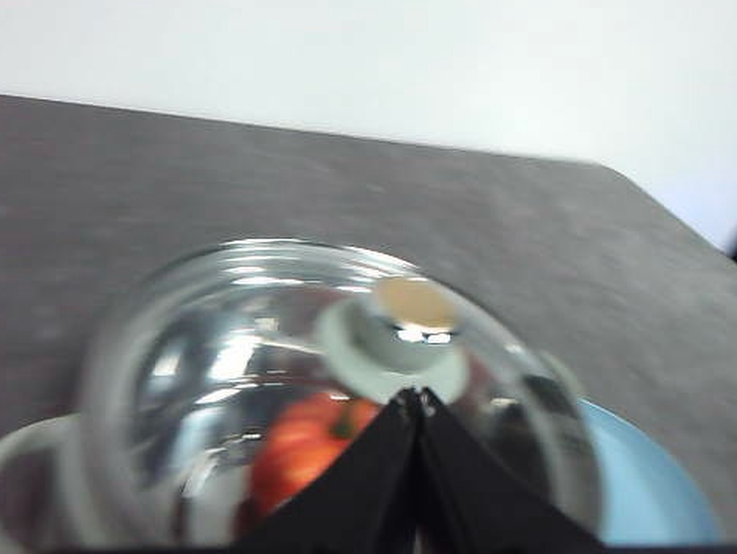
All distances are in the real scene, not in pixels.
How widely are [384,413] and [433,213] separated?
70.6cm

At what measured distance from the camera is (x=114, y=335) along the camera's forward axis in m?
0.31

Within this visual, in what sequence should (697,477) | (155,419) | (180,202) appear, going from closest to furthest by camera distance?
(155,419) → (697,477) → (180,202)

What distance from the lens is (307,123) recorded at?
2.847 ft

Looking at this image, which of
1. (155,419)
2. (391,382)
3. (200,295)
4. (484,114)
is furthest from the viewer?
(484,114)

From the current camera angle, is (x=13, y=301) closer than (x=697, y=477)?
Yes

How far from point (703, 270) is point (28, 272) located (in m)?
0.83

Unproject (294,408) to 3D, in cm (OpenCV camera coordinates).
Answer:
(-3.8, 6.8, 36.6)

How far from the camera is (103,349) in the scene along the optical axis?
296 millimetres

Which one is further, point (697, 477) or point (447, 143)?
point (447, 143)

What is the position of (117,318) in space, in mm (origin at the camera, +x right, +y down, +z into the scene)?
(-108, 18, 312)

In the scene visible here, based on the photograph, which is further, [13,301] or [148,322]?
[13,301]

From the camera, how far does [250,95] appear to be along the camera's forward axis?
0.81 m

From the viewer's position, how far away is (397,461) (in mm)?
103

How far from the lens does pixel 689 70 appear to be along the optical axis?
1.10 m

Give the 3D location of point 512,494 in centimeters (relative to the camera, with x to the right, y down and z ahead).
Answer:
(1.9, 2.8, 9.0)

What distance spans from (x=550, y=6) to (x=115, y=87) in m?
0.55

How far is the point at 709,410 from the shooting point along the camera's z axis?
0.68 meters

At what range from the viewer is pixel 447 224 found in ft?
2.64

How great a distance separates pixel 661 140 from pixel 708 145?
0.13 metres

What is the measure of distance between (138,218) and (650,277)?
61.3 cm

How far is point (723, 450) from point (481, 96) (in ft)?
1.82

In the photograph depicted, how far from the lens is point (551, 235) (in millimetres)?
877
